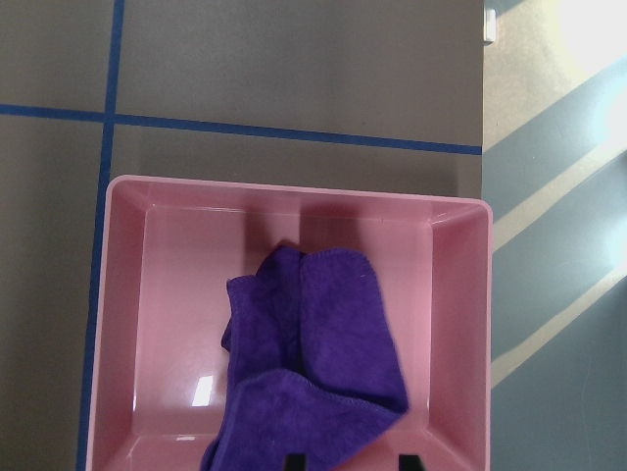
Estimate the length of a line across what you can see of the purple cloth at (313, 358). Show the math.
Physical span ~ 15.1 cm
Edges: (230, 358), (397, 358)
Apparent span = 397 - 230 = 167 px
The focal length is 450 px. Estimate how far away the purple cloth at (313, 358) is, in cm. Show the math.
Distance from the camera = focal length * physical span / apparent span = 450 * 15.1 / 167 = 40.7 cm
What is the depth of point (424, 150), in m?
0.502
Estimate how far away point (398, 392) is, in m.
0.411
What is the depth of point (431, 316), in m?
0.487
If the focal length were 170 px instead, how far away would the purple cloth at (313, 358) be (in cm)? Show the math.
Distance from the camera = focal length * physical span / apparent span = 170 * 15.1 / 167 = 15.4 cm
